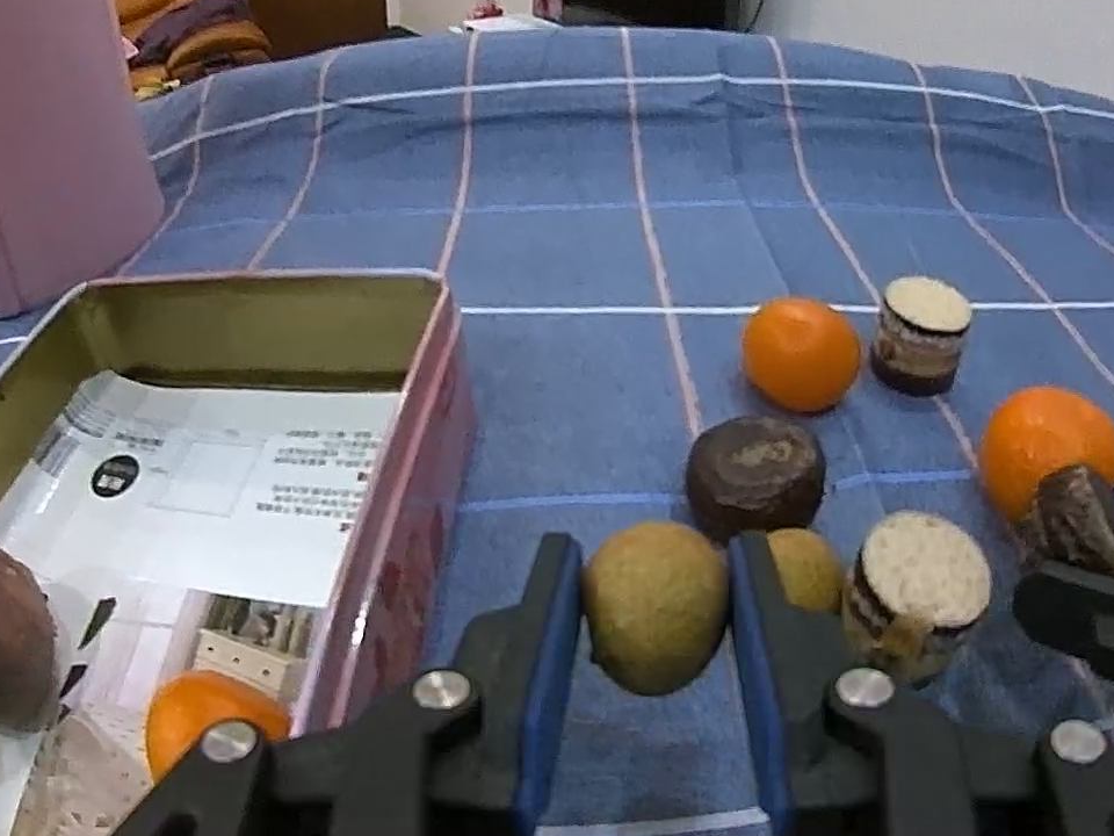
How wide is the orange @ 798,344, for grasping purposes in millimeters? 39 millimeters
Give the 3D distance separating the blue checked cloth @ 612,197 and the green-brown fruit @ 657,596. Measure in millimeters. 268 millimeters
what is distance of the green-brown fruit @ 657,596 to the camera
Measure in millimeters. 106 millimeters
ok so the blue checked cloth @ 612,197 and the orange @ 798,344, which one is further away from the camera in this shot the blue checked cloth
